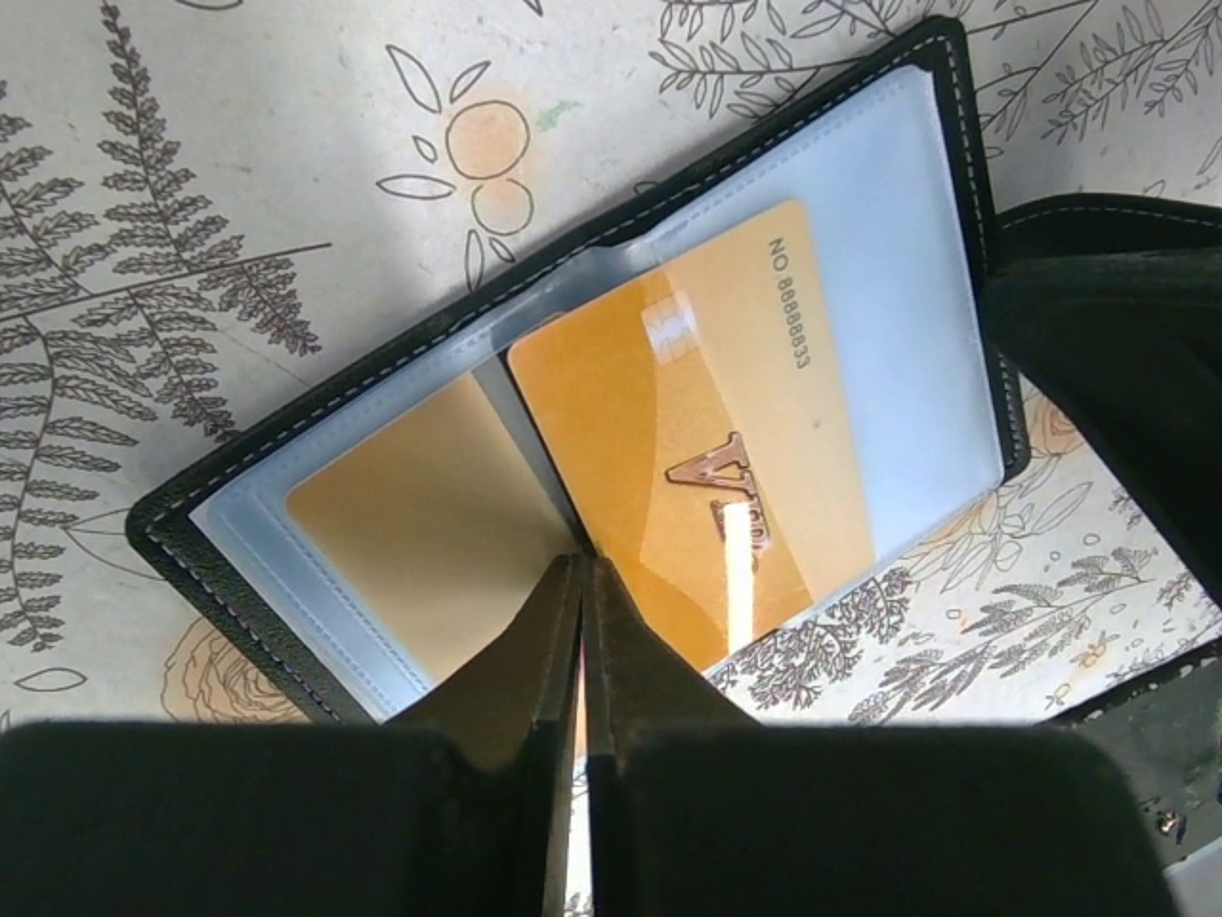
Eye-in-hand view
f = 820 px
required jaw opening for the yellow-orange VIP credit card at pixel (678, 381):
2.1 in
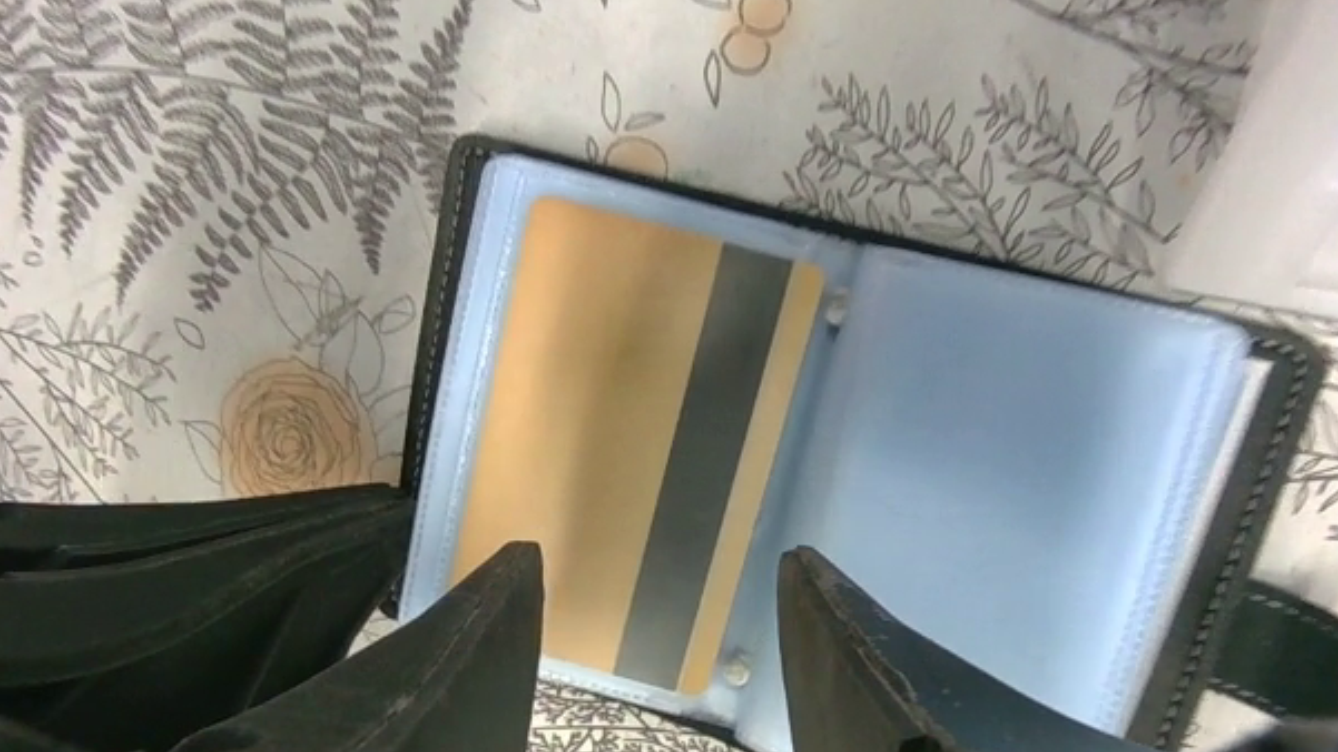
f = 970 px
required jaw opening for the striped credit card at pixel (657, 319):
2.2 in
